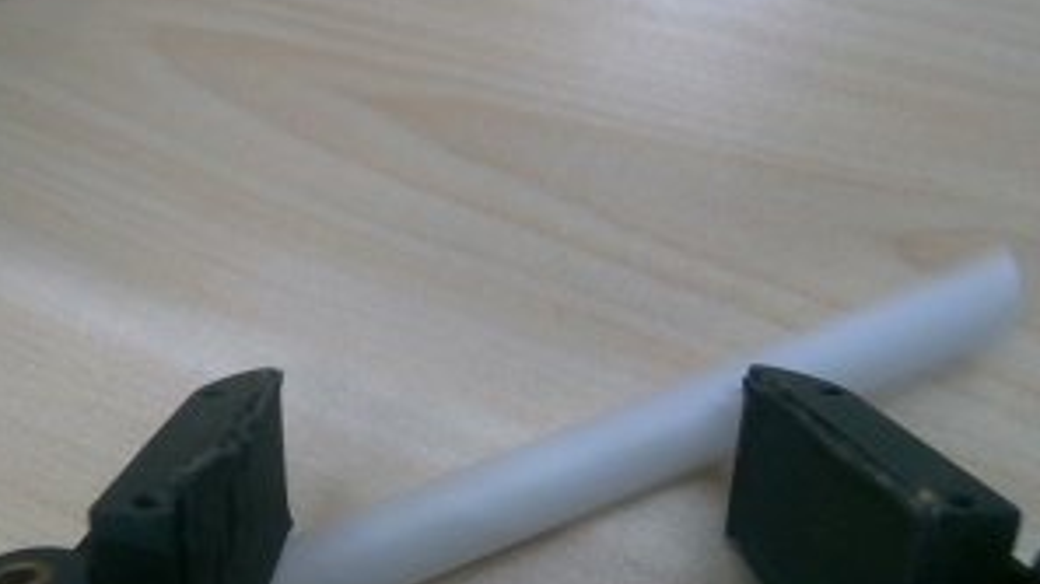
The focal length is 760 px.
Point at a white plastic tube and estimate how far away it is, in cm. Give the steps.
Pixel: (646, 442)
Opposite edges: (618, 411), (650, 489)
Apparent size = √((650 − 618)² + (489 − 411)²) = 84 px
Real size ≈ 1.2 cm
Distance from the camera = focal length × real size ÷ apparent size = 760 × 1.2 ÷ 84 = 10.9 cm
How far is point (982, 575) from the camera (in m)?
0.062
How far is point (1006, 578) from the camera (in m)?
0.063
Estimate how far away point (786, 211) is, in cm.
12.9
